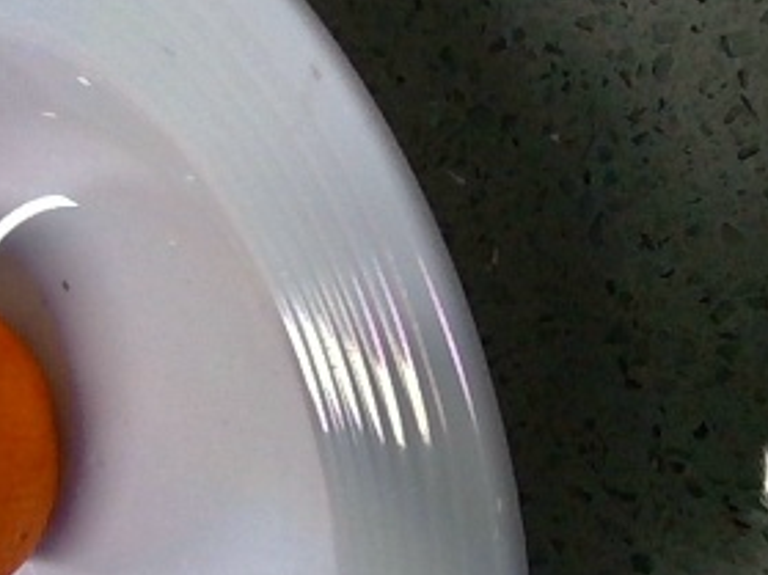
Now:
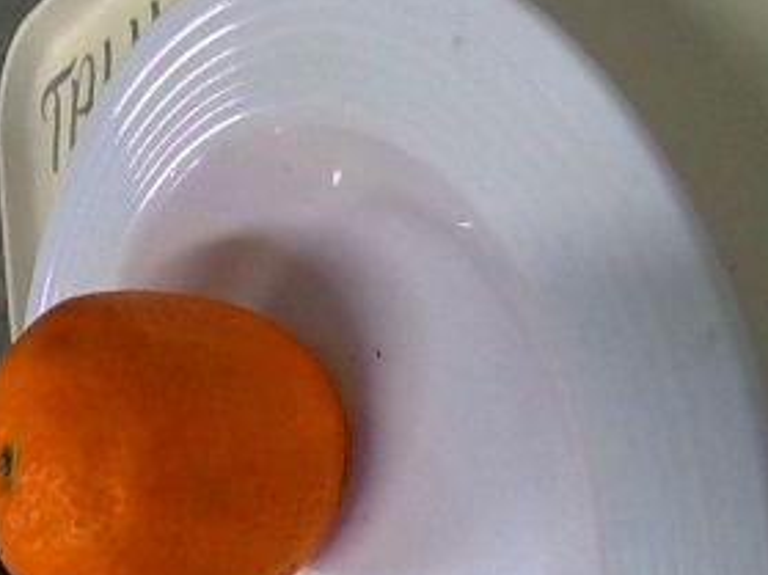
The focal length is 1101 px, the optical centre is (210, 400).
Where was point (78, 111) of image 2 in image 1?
out of view
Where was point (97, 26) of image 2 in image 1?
out of view
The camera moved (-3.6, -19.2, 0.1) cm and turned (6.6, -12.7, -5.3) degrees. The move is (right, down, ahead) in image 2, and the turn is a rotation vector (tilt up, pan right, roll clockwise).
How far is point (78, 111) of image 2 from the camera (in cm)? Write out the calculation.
In image 1: out of view, so can't triangulate
Depth: about 35.2 cm
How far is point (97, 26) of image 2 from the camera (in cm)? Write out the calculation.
In image 1: out of view, so can't triangulate
Depth: about 33.6 cm
